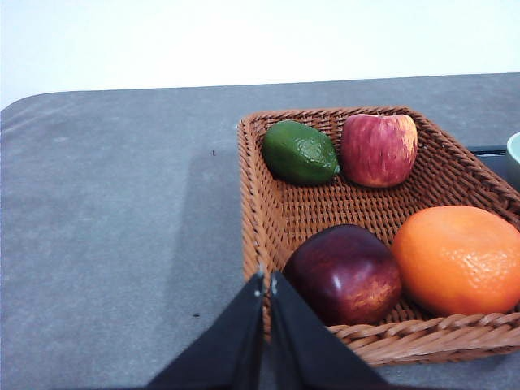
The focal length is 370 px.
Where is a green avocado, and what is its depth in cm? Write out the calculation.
Pixel: (300, 152)
Endpoints: (263, 139), (339, 171)
Span in pixels = sqrt((339 - 263)^2 + (171 - 139)^2) = 82 px
Physical span: about 8.3 cm
Distance = focal length * physical span / span in pixels = 370 * 8.3 / 82 = 37.5 cm
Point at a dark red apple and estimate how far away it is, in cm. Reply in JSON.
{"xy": [344, 273], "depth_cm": 19.6}
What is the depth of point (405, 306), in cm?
24.3
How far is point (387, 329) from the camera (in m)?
0.167
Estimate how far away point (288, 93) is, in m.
0.665
